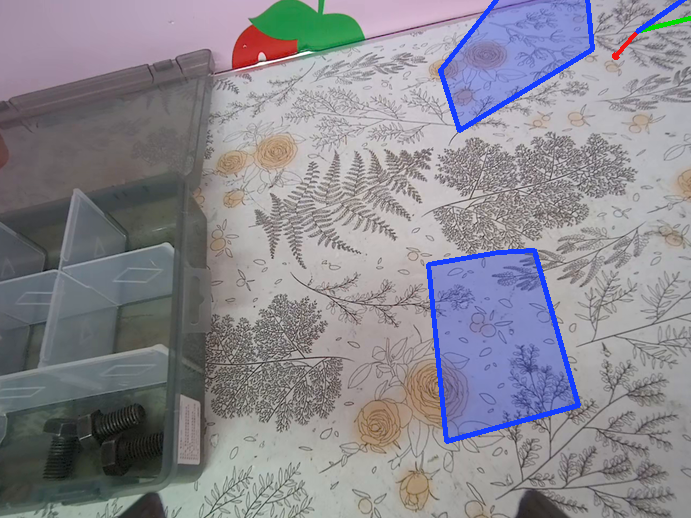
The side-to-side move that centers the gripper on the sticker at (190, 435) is 8.5 centimetres left.
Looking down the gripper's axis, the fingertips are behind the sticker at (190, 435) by 9.3 centimetres.
